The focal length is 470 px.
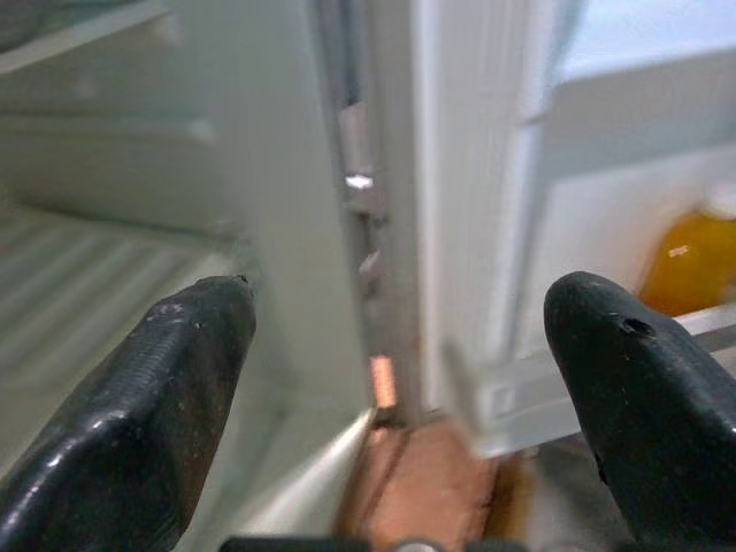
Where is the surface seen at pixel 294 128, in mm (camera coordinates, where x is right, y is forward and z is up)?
(-52, 316, 100)

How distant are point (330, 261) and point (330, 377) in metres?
0.167

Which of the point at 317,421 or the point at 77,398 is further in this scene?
the point at 317,421

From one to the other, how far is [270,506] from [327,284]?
0.232m

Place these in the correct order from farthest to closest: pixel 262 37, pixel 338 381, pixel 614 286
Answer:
pixel 338 381
pixel 262 37
pixel 614 286

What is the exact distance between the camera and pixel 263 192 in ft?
1.177

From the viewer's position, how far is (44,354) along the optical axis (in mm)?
278

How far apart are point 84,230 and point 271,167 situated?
0.171 m

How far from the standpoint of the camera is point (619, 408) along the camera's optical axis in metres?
0.075

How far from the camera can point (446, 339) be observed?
409 mm

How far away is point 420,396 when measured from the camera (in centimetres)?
50.6

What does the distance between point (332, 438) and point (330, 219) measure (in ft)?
0.889

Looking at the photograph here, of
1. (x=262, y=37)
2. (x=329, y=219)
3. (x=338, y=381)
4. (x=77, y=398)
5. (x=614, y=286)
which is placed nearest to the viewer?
(x=77, y=398)

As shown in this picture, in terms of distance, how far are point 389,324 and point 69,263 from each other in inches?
10.41

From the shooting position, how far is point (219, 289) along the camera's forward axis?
0.287 feet

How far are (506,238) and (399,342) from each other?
201 millimetres

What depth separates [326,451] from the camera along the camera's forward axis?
502 millimetres

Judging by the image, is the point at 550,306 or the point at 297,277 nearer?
the point at 550,306

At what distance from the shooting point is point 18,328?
0.293 m

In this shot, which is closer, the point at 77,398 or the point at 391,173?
the point at 77,398

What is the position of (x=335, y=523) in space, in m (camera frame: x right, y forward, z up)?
(-0.035, 0.450, -0.242)

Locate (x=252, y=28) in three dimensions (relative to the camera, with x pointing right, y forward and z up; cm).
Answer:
(-7.1, 27.7, 14.8)

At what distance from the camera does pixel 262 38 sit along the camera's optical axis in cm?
28.0
